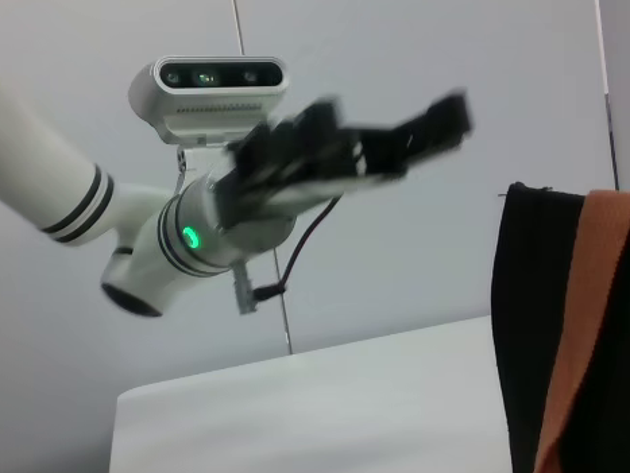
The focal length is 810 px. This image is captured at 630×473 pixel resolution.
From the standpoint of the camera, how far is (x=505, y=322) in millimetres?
375

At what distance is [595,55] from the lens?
3.067 feet

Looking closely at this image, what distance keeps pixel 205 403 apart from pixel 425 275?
290 mm

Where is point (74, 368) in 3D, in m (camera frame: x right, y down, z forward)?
(-0.254, 0.140, 0.866)

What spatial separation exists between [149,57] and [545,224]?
1.940 feet

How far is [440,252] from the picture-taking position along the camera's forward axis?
926mm

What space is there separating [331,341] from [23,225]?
0.351 meters

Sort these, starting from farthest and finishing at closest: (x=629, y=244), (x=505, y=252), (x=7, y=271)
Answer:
(x=7, y=271), (x=505, y=252), (x=629, y=244)

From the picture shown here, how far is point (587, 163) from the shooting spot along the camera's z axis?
94.9 cm

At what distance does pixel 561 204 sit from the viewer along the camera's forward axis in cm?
34.0

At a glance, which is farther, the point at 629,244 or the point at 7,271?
the point at 7,271

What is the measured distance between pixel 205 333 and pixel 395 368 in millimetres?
214

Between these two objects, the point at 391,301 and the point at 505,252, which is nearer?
the point at 505,252

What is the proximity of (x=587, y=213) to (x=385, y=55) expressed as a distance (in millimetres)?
592

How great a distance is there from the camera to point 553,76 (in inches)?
36.56

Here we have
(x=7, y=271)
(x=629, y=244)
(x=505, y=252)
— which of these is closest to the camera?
(x=629, y=244)

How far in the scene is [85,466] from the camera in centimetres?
87.8

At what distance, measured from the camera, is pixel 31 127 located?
53.0 cm

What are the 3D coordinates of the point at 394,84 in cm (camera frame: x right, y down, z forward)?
(8.7, -16.7, 89.5)

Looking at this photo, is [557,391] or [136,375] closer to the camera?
[557,391]

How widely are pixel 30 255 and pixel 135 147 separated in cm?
15.5

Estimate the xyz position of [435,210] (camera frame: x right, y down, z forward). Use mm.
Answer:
(135, -29, 920)

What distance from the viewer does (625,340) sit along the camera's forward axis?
0.318 metres
